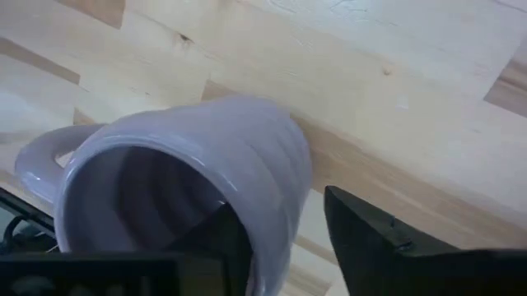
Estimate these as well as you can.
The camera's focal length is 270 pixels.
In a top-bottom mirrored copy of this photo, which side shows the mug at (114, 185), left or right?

left

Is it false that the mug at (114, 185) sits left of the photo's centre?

no

